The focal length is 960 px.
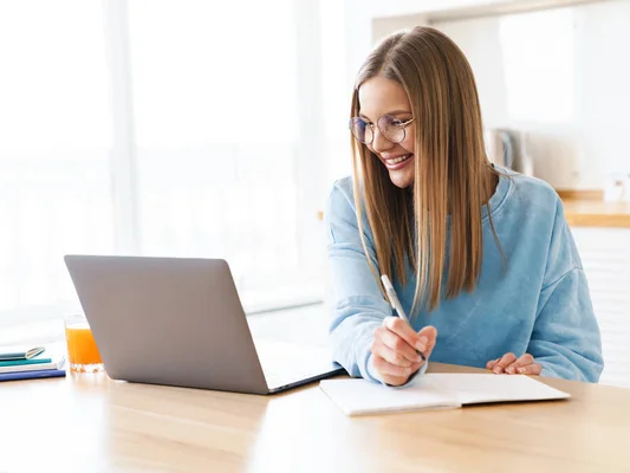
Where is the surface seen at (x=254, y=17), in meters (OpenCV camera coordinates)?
(-0.25, -0.92, 4.02)

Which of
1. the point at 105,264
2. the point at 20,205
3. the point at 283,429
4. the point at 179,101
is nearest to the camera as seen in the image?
the point at 283,429

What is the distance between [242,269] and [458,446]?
290 centimetres

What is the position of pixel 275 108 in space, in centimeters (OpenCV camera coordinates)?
(-17, -55, 415)

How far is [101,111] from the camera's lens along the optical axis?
3.38 meters

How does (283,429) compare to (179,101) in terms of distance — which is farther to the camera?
(179,101)

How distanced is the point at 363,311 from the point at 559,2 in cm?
238

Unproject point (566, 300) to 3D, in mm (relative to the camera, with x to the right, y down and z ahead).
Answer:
(460, 118, 1755)

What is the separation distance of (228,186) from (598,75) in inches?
59.3

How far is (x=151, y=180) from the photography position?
362 centimetres

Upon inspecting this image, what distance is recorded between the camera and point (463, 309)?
175cm

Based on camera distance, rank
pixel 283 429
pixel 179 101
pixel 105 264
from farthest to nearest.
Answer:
pixel 179 101 > pixel 105 264 > pixel 283 429

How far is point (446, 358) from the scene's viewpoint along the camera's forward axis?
1778 millimetres

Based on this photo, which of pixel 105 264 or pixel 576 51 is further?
pixel 576 51

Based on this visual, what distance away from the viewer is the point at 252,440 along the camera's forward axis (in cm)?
121

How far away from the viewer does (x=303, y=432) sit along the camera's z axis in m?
1.24

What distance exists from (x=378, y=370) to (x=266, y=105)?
9.20 ft

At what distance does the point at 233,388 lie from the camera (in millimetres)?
1467

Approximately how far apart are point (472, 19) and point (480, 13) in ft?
0.16

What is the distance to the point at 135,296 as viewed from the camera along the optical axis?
1.52m

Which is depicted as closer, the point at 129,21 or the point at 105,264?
the point at 105,264

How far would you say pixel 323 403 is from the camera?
1377 millimetres

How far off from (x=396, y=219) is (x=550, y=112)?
2076mm
